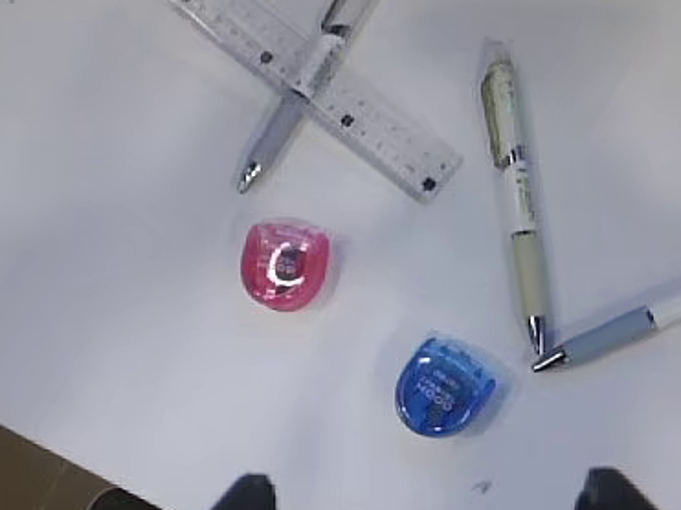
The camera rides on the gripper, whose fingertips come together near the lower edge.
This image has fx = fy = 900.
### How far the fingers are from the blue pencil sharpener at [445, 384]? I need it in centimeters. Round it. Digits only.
26

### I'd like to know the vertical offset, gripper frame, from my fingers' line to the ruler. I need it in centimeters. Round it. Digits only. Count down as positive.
-2

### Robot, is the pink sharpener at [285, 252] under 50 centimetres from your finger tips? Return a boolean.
True

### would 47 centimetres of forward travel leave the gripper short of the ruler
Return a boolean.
False

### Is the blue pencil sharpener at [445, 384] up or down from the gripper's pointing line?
down

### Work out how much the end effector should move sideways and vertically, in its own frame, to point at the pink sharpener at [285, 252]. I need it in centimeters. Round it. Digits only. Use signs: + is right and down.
(-6, 7)

